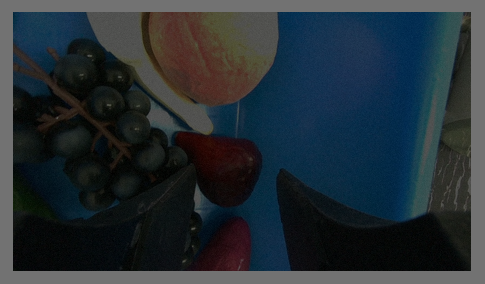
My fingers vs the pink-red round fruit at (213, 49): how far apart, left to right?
0.9 centimetres left.
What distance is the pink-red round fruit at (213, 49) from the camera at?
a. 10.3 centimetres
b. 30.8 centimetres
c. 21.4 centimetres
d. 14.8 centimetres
a
